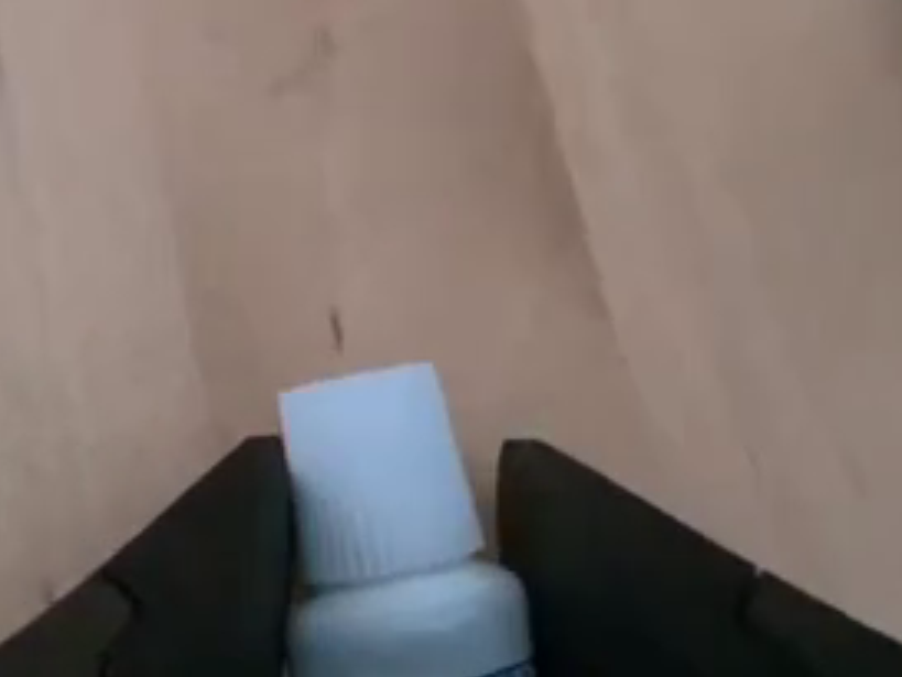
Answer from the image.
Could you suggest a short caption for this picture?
Gripper around a white-capped bottle
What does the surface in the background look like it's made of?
Light-coloured wood
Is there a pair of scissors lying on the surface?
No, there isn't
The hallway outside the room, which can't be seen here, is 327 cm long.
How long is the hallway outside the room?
327 cm
